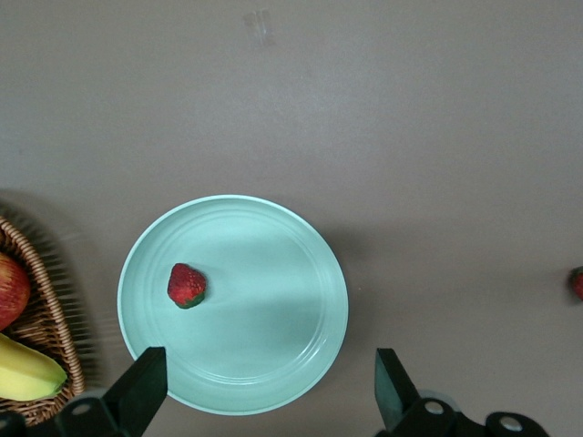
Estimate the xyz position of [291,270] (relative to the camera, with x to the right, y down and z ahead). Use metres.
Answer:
(-0.003, 0.044, 0.318)

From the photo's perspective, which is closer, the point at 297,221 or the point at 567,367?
the point at 297,221

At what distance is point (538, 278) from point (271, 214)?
0.25 metres

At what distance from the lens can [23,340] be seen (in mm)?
329

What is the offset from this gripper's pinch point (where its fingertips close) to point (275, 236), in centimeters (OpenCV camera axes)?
(-0.6, -5.0, 14.9)

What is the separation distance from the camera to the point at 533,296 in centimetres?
32.2

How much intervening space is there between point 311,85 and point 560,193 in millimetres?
239

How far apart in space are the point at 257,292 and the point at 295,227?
72mm

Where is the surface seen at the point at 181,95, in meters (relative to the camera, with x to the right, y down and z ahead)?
(-0.097, -0.110, 0.304)

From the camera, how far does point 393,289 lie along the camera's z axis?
12.72 inches

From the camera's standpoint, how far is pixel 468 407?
0.34m

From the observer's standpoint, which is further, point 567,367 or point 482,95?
point 567,367

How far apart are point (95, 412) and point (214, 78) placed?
0.882ft

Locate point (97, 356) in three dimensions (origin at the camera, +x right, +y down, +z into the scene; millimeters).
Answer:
(-190, 129, 337)

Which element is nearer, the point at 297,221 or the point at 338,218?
the point at 297,221

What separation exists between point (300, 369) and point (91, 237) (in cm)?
22.6

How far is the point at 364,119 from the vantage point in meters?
0.30

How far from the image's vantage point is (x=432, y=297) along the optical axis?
0.32 meters

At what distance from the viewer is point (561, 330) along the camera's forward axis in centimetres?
32.5

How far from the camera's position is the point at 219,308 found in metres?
0.32

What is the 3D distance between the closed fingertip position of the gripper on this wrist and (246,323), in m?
0.17

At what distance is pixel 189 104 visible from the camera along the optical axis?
0.30 metres

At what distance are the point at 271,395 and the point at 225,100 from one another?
0.875 ft

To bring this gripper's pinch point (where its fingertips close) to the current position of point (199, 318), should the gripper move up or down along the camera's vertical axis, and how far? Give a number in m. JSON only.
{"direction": "down", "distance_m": 0.026}

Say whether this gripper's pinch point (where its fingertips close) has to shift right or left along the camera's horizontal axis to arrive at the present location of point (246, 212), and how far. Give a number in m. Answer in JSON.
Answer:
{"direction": "left", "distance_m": 0.031}
